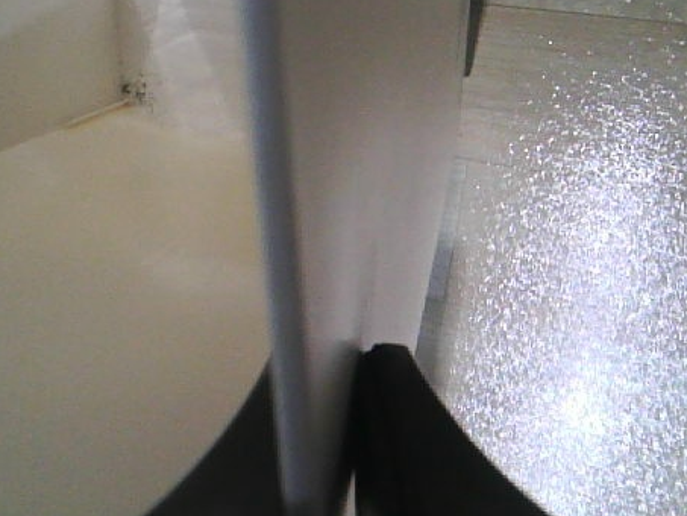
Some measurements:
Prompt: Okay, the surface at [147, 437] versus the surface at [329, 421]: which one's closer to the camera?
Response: The surface at [329, 421].

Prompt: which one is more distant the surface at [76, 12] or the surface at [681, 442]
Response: The surface at [681, 442].

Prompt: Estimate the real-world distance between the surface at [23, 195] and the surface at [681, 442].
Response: Around 533 millimeters.

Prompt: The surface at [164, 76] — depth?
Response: Around 563 millimeters.

